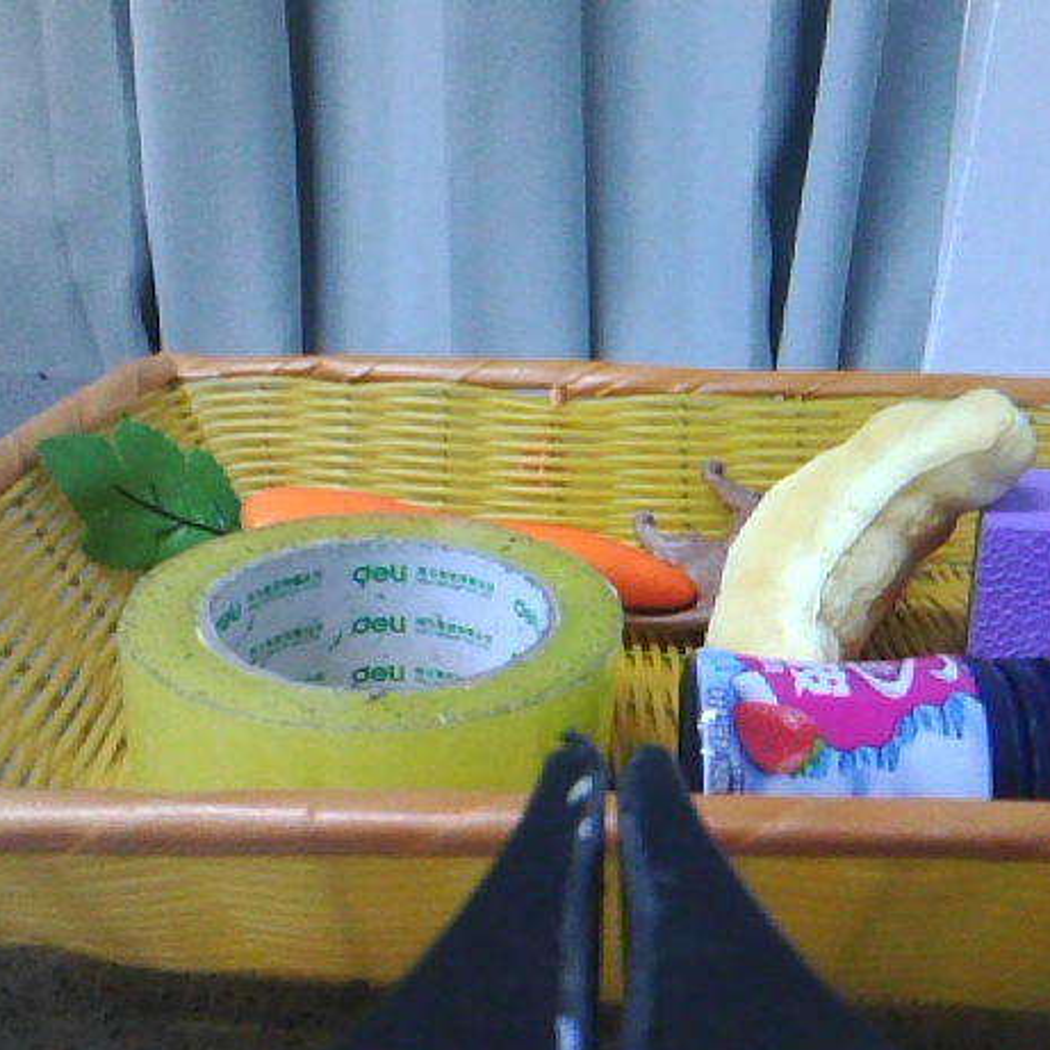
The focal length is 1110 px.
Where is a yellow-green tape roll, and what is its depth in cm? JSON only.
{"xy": [342, 650], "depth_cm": 30.2}
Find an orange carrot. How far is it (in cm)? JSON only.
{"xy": [652, 586], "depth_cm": 35.0}
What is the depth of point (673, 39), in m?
0.57
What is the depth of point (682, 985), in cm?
7.2
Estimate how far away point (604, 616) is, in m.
0.26
